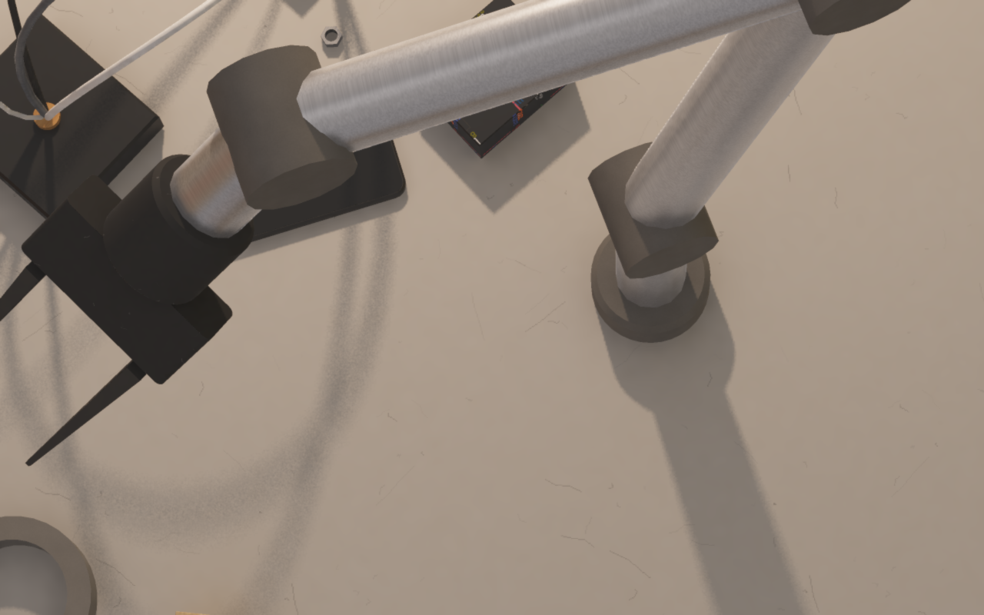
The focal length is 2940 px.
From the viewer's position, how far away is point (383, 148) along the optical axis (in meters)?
2.004

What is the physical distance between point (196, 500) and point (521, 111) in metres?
0.340

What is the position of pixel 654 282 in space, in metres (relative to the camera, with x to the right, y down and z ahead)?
(0.104, -0.016, 1.877)

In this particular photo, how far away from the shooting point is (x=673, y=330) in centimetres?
194.4

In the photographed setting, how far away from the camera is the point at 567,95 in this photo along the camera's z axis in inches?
79.36

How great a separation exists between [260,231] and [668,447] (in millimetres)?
312

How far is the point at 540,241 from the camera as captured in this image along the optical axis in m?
1.992

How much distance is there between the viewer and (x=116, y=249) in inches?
61.83

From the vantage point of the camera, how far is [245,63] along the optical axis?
4.941 ft

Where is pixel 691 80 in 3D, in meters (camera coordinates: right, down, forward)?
(0.137, -0.155, 2.014)

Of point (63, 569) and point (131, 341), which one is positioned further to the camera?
point (63, 569)

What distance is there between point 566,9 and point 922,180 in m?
0.584

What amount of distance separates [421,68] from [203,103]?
1.852 feet

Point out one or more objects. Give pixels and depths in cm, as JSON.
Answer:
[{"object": "nut", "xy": [331, 30], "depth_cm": 203.0}]

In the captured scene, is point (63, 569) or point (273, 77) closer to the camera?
point (273, 77)

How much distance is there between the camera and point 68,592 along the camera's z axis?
192.4 cm

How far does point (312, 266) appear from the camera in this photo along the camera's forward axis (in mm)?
1995

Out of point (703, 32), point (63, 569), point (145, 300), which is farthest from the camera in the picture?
point (63, 569)
